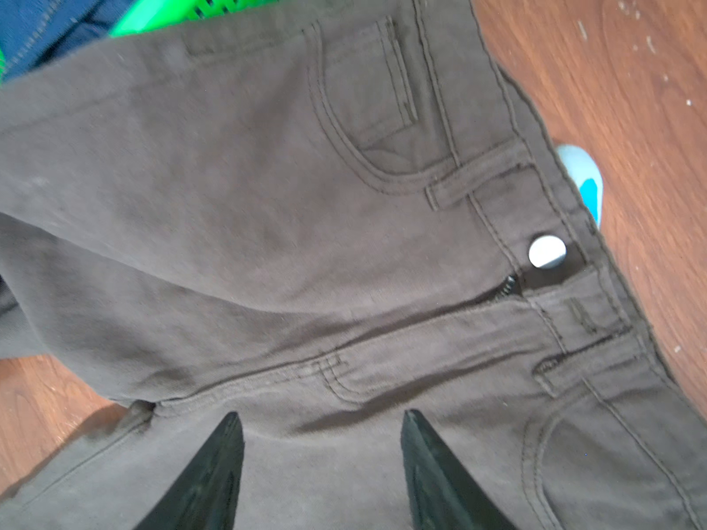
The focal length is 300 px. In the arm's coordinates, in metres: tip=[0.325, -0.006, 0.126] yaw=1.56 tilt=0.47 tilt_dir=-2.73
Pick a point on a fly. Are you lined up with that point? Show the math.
Fly: pixel (374, 327)
Spot straight below the gripper: (364, 339)
Offset right in the picture ≈ 0.008 m
Offset up in the picture ≈ 0.009 m
Picture right, in the arm's axes = (cos(yaw), sin(yaw)) = (cos(1.56), sin(1.56)) = (0.011, 1.000)
Picture up, in the arm's axes = (-sin(yaw), cos(yaw)) = (-1.000, 0.011)
Move = offset right × picture right + offset up × picture up = 0.008 × (0.011, 1.000) + 0.009 × (-1.000, 0.011) = (-0.009, 0.008) m
New position = tip + move = (0.325, -0.006) + (-0.009, 0.008) = (0.316, 0.002) m
Length of the move = √((-0.009)² + 0.008²) = 0.012 m
Lined up (within 0.02 m)? 0.012 < 0.02, so yes
